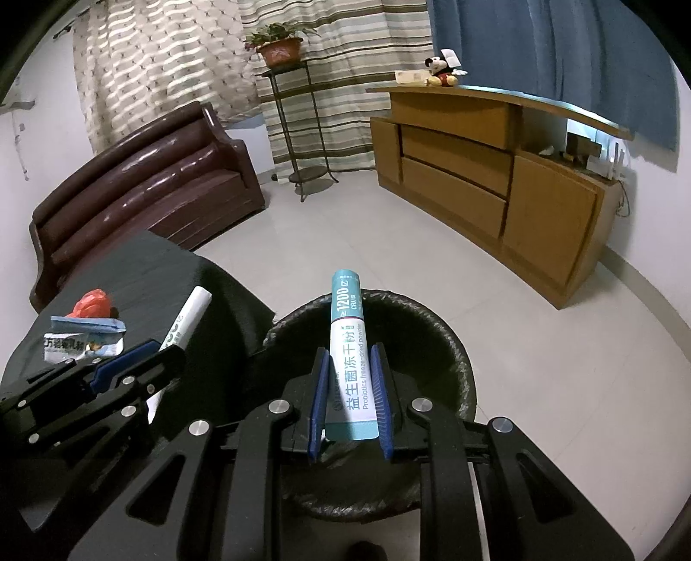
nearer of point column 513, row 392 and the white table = no white table in view
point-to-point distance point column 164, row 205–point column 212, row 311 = 172 cm
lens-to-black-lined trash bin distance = 25 cm
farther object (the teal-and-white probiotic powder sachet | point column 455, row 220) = point column 455, row 220
